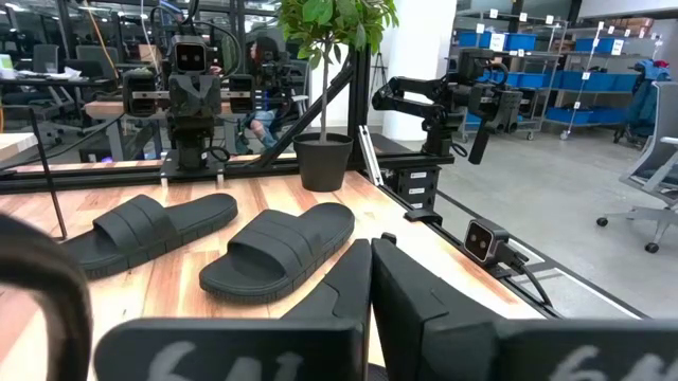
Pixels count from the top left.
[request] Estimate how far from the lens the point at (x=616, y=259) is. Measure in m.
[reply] 2.03 meters
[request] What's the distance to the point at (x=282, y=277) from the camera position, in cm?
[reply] 37 centimeters
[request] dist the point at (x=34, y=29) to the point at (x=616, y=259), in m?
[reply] 5.13 meters
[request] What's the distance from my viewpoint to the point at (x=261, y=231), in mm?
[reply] 405 millimeters
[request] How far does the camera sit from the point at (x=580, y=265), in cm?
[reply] 195 centimeters
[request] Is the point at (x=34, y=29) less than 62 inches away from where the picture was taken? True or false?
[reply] False
